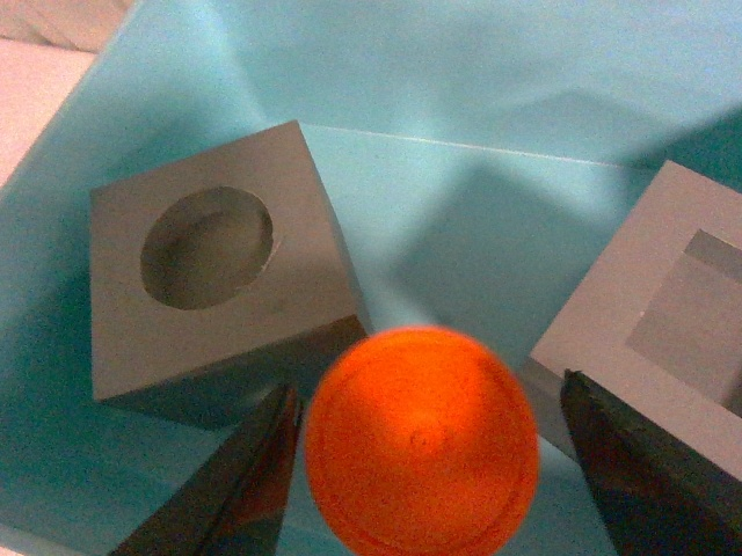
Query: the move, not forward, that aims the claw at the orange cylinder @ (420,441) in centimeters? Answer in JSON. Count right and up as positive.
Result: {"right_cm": 0.2, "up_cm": -0.5}
